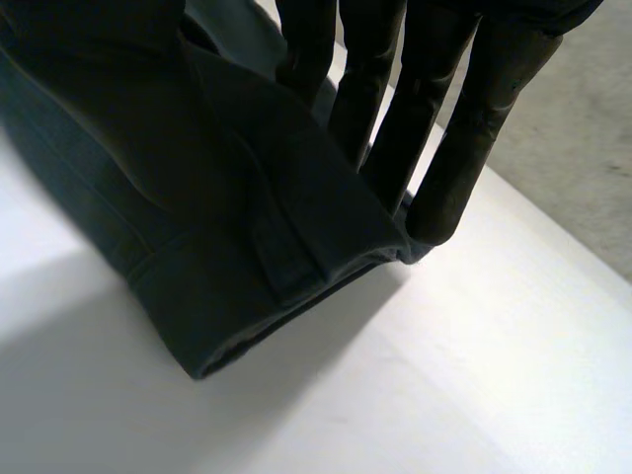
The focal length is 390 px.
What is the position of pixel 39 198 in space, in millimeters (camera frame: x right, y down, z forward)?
(-94, -12, 132)

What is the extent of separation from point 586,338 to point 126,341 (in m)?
0.359

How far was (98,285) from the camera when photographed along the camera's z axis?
124 mm

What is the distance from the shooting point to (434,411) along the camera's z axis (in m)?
0.167

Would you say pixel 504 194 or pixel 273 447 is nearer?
pixel 273 447

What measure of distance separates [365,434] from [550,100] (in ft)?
2.013

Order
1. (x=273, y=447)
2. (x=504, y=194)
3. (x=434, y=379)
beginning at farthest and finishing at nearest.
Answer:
(x=504, y=194), (x=434, y=379), (x=273, y=447)

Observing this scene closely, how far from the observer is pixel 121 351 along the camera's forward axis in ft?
0.378

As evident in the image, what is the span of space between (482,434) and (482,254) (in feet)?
0.605

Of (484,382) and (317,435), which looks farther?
(484,382)

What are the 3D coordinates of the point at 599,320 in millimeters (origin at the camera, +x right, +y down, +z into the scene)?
(283, 85, 379)

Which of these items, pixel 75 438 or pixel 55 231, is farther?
pixel 55 231

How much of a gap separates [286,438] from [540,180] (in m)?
0.633

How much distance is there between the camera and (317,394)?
0.141 meters

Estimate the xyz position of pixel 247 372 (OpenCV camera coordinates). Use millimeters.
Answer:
(-22, 47, 132)

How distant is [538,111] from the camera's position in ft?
1.924

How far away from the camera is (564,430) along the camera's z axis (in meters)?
0.210

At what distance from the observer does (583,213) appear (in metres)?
0.598

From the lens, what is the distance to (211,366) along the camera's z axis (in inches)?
4.90

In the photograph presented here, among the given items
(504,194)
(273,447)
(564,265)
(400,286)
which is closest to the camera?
(273,447)

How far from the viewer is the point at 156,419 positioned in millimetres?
107

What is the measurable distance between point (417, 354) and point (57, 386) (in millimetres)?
148

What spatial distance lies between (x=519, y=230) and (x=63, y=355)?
1.541 feet
